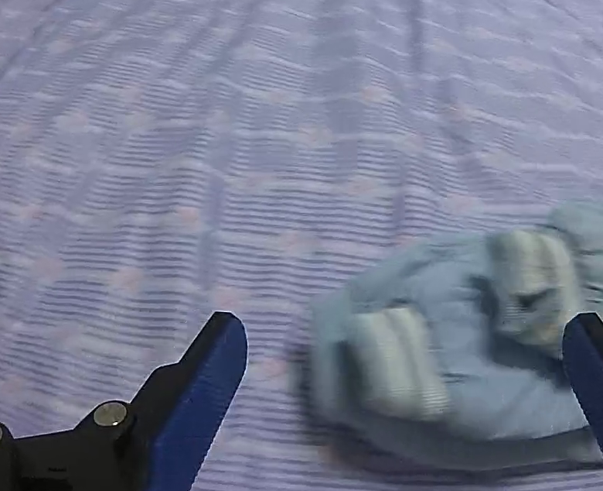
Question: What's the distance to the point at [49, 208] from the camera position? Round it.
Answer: About 0.38 m.

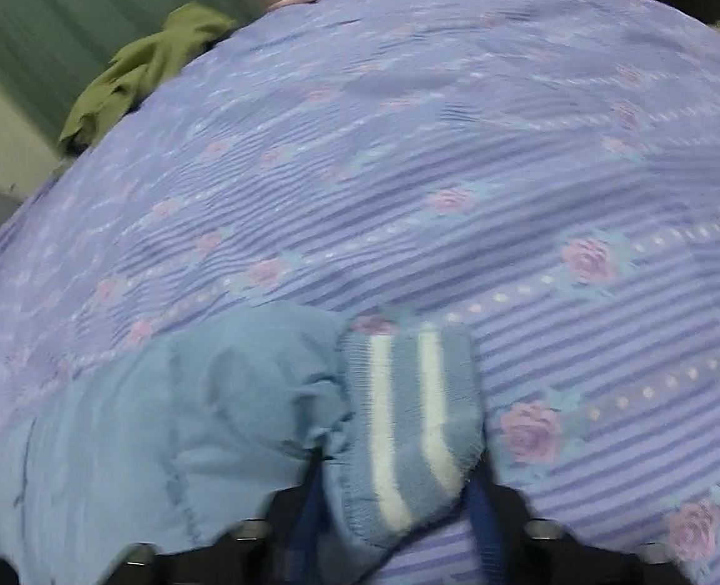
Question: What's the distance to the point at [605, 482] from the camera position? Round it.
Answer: About 0.08 m.

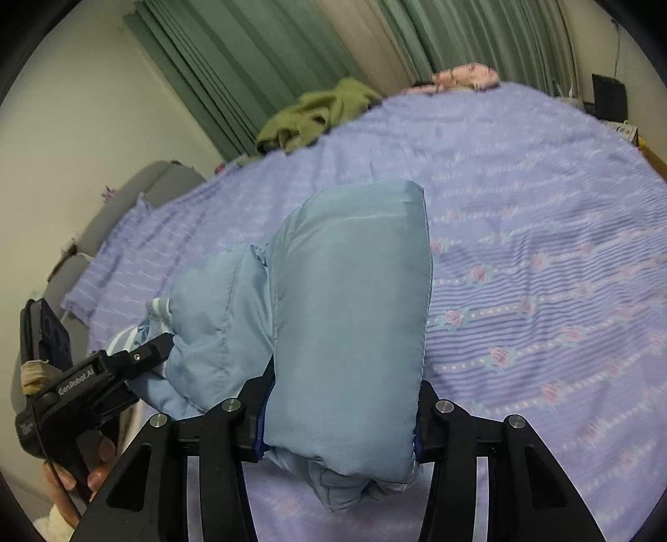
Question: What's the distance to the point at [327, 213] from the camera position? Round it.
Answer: About 0.12 m.

